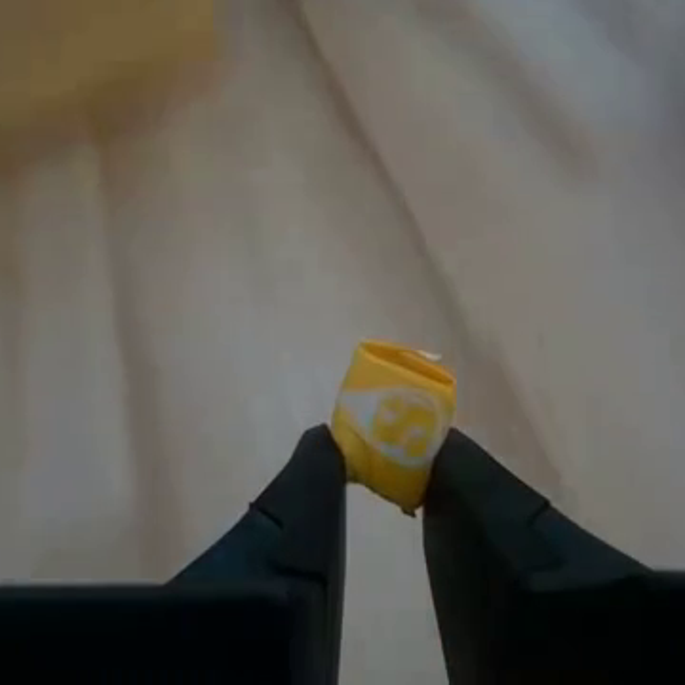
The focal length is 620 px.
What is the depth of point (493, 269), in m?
0.243
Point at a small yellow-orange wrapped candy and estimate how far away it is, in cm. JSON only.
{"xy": [398, 423], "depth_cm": 9.7}
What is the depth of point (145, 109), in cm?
35.5
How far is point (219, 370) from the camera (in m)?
0.246
